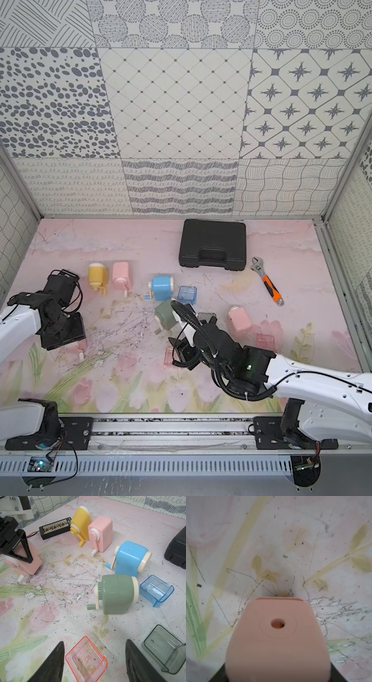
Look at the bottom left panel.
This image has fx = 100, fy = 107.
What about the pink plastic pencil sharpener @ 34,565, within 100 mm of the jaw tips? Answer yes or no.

No

